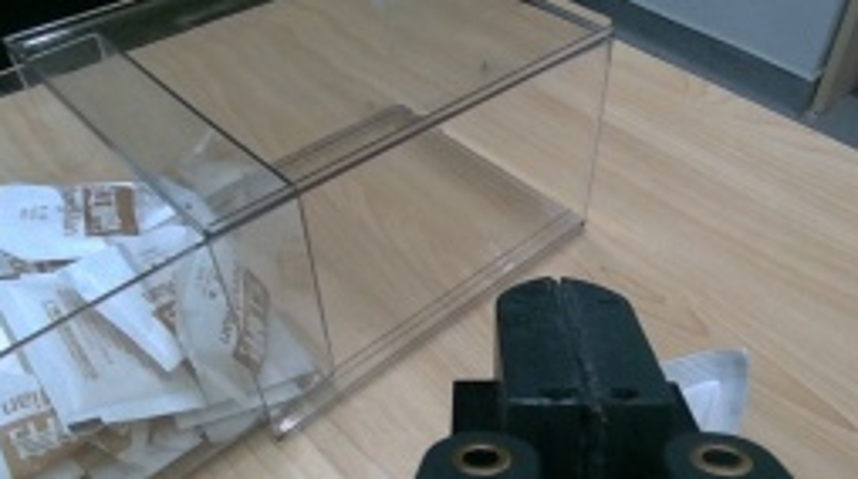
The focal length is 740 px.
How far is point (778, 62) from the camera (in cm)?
151.7
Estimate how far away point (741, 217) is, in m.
0.388
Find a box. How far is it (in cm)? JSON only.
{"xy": [248, 187], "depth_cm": 22.7}
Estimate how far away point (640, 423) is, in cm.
8.0
